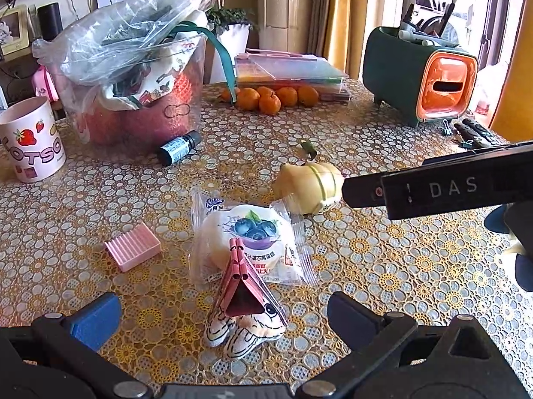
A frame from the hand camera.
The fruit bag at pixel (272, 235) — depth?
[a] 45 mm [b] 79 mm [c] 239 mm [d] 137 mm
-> [c]
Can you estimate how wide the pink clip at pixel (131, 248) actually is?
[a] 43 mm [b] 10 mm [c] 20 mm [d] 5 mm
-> [a]
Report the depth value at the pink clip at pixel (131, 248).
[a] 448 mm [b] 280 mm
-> [b]
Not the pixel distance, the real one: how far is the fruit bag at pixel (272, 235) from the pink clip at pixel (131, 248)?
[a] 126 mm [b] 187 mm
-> [a]
